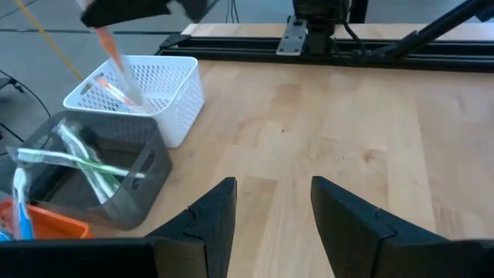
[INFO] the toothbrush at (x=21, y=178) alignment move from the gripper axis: 0.302 m to the left, 0.097 m down
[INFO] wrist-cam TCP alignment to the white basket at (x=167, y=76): 0.166 m to the left, 0.011 m up
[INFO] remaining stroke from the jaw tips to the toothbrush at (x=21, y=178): 0.183 m
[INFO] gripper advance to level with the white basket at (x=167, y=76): 0.388 m
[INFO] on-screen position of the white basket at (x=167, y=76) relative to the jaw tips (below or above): above
